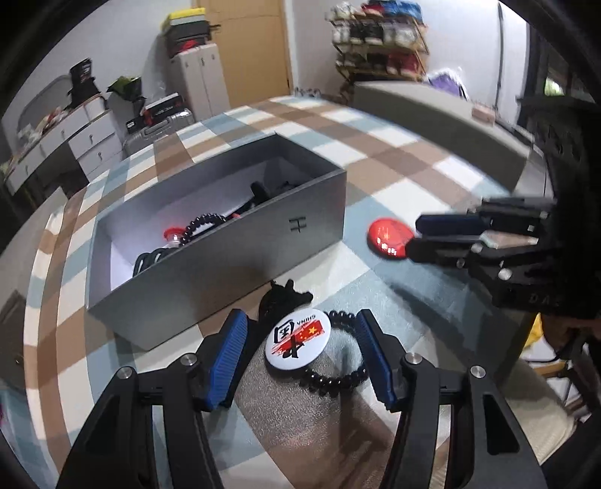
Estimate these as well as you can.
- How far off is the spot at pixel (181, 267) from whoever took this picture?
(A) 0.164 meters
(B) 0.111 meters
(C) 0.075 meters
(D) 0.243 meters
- (B) 0.111 meters
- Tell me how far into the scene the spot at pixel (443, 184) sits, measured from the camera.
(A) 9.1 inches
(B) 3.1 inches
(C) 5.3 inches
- (A) 9.1 inches
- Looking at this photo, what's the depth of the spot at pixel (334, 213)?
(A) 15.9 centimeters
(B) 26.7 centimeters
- (A) 15.9 centimeters
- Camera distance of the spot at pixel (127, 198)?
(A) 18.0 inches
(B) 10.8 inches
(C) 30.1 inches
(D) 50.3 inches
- (B) 10.8 inches
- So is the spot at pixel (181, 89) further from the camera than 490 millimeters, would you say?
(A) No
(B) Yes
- (B) Yes
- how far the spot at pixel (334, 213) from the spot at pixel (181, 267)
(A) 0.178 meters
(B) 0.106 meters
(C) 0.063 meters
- (B) 0.106 meters
